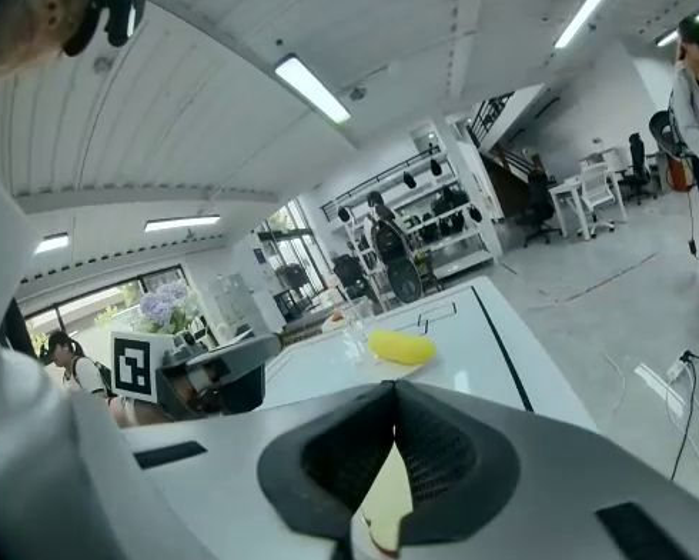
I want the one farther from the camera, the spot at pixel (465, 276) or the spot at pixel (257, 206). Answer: That's the spot at pixel (257, 206).
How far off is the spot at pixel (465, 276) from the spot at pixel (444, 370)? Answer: 3.30 meters
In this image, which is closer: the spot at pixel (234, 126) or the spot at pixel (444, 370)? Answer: The spot at pixel (444, 370) is nearer.
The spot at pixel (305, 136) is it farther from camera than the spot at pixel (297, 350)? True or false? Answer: true
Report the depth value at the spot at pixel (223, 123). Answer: About 1.95 meters from the camera.
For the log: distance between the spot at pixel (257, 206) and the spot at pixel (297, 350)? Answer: 4.43 meters or so.
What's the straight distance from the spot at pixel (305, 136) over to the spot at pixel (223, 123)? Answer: Somewhere around 1.22 meters.
